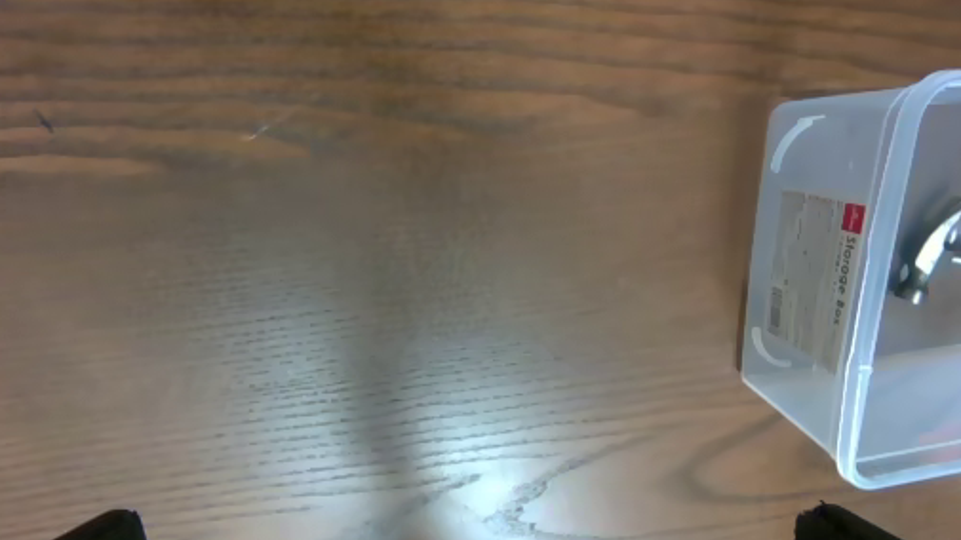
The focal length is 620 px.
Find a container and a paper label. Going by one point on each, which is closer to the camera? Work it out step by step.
Container: at (942, 386), depth ≈ 42.2 cm
Paper label: at (817, 263), depth ≈ 28.9 cm
Compare the depths: 28.9 < 42.2
Answer: paper label
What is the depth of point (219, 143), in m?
0.266
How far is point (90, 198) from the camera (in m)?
0.261
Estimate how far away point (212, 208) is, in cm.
27.4
